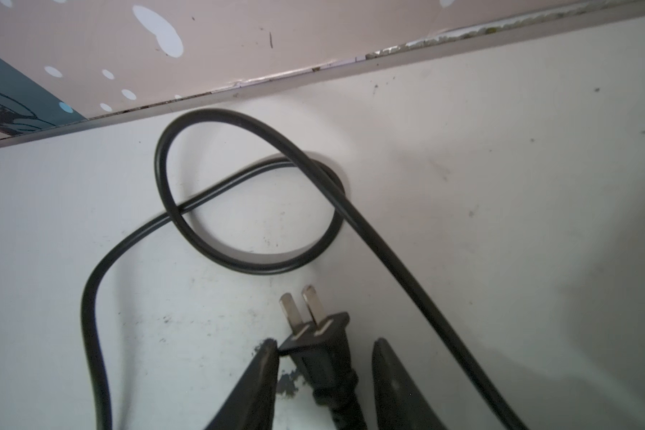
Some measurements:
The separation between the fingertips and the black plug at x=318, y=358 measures 11 millimeters.
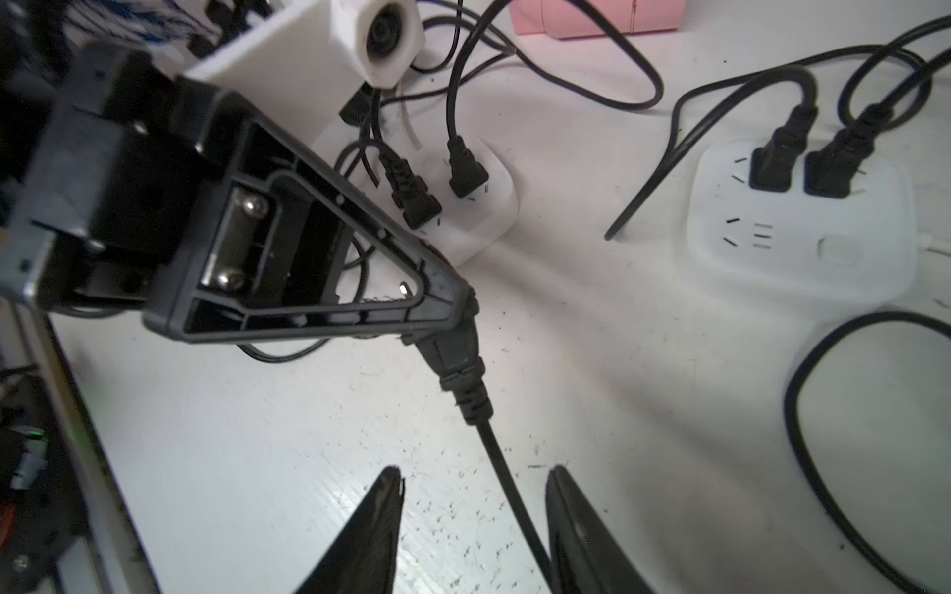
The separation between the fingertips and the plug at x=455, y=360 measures 34 millimeters.
